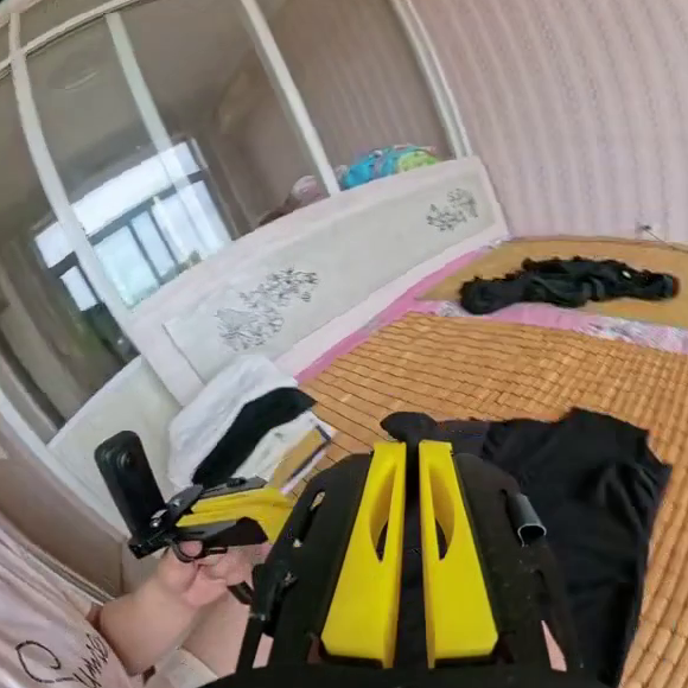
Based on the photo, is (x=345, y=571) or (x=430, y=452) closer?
(x=345, y=571)

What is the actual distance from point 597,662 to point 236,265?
122.4cm

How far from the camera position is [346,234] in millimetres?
1256

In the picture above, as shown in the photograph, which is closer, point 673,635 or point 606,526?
point 673,635

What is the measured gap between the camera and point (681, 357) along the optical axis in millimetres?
477

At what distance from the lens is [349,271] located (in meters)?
1.257

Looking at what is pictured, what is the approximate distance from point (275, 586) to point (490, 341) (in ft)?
2.807

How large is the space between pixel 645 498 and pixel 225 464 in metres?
0.675

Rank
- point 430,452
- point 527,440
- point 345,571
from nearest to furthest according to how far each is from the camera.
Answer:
point 345,571, point 430,452, point 527,440

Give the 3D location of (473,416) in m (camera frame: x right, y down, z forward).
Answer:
(0.247, 0.132, 0.590)

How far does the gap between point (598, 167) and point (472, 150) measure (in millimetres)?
665

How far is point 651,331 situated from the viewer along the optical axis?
59.1cm

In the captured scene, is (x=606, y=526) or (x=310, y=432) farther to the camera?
(x=310, y=432)

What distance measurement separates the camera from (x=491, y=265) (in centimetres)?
133.5

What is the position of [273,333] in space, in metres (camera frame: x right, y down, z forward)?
(-0.234, -0.039, 1.119)

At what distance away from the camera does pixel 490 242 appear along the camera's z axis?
5.323ft

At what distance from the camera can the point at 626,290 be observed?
30.24 inches

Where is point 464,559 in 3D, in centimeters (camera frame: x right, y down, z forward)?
(2.6, 4.7, 6.0)

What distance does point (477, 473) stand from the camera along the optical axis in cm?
8.6

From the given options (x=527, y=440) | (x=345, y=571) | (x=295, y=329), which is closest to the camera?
(x=345, y=571)

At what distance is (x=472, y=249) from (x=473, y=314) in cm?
71.5

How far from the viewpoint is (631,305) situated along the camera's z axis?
718 millimetres

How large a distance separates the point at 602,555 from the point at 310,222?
1.228 metres
